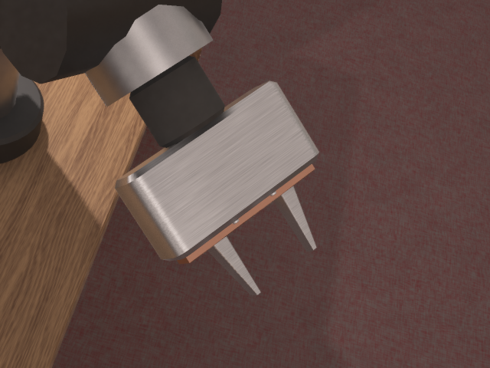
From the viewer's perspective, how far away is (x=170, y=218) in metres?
0.596

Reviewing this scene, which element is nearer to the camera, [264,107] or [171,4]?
[171,4]

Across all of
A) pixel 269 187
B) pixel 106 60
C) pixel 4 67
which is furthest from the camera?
pixel 4 67

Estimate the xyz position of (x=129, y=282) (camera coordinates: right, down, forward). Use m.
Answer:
(-0.219, 0.187, 1.796)

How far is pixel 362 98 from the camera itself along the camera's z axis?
241.5 cm

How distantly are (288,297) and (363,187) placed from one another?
1.346ft

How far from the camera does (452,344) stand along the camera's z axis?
6.267ft

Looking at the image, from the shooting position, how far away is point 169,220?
596mm

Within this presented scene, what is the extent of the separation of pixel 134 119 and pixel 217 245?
18.36 inches

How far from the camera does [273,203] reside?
2055mm

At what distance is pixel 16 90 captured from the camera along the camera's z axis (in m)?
0.960

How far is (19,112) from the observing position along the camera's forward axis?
96.8cm

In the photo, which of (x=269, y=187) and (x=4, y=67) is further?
(x=4, y=67)

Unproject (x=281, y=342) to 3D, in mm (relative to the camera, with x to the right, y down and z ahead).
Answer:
(69, 300, 1795)

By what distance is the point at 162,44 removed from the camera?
0.585m

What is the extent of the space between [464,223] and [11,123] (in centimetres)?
144.3

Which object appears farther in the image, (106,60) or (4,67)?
(4,67)

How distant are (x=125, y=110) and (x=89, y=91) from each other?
1.82 inches

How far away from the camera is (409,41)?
2.665 meters

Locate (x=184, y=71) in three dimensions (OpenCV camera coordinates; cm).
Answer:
(-3.9, -7.2, 60.6)

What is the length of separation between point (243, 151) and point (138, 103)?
7.5 centimetres

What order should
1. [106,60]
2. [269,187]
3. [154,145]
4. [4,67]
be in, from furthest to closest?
[154,145], [4,67], [269,187], [106,60]

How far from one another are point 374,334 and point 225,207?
131.8cm
